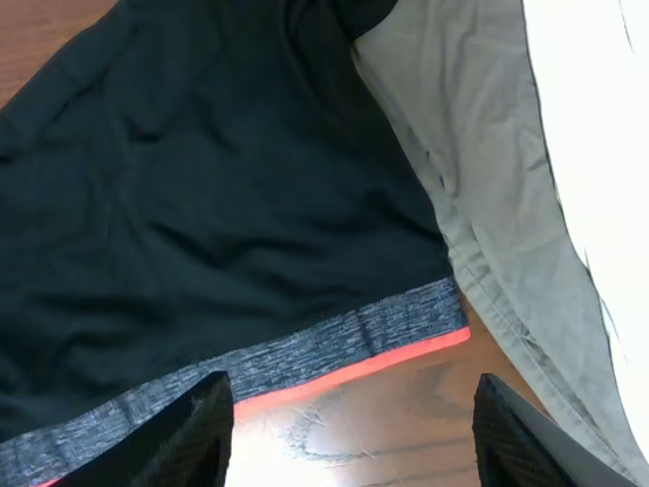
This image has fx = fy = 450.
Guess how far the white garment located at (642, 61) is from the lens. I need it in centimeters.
32.1
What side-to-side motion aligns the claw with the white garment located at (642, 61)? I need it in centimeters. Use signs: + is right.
20.9
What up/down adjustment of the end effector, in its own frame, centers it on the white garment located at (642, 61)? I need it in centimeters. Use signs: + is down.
-6.0
